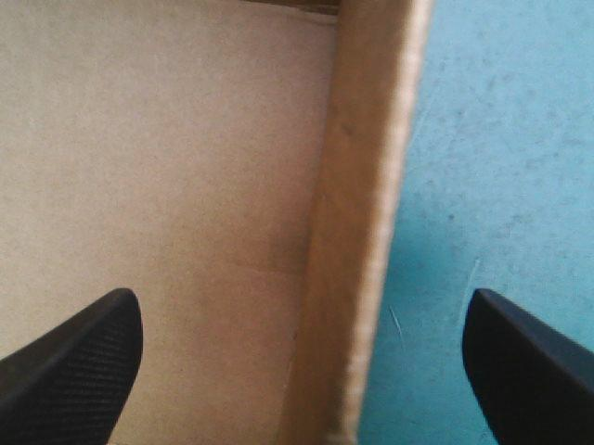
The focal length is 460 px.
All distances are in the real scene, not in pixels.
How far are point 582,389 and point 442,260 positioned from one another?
0.09 m

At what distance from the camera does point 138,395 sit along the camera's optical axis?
0.18m

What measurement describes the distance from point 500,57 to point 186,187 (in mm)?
120

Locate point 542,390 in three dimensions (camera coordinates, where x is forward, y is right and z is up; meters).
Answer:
(0.087, 0.046, -0.036)

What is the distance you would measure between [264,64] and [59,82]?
0.08m

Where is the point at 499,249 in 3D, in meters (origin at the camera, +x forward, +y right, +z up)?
(0.166, 0.073, -0.018)

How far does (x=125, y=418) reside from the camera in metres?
0.18

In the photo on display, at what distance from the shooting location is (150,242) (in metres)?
0.17

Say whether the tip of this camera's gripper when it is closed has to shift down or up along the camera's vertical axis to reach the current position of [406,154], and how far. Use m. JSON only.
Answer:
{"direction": "up", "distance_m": 0.049}

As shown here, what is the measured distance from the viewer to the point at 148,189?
0.17 m

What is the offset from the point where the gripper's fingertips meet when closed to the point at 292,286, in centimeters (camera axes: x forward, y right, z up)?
(5.0, -0.3, 0.0)

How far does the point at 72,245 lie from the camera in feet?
0.58

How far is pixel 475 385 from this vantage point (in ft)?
0.38

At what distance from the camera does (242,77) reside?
0.548ft

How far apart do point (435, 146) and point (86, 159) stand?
12.8cm

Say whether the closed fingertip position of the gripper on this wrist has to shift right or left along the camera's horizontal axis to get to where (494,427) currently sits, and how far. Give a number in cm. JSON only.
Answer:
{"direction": "right", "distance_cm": 4.4}

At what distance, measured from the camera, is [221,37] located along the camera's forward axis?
0.17m

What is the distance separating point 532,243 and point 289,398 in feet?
0.34

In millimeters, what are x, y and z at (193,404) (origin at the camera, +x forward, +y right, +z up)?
(178, -40, -79)

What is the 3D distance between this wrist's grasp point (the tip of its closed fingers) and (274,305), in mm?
52

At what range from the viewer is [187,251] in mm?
173

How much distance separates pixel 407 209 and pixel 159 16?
114 millimetres
